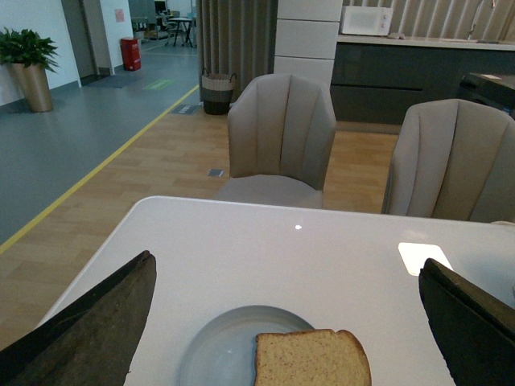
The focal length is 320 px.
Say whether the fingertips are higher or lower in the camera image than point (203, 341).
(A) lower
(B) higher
(B)
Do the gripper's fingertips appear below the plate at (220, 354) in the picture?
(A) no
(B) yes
(A)
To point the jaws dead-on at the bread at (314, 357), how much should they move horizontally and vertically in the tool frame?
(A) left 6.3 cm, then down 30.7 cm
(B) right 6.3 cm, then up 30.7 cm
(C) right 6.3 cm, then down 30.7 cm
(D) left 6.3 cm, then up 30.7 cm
(C)
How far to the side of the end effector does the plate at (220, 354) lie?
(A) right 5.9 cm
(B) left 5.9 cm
(B)
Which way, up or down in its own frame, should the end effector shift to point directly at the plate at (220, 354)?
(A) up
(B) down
(B)
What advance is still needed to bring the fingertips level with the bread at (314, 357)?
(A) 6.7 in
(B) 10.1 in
(A)
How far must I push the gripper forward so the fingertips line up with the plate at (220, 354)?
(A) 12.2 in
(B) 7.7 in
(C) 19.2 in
(B)
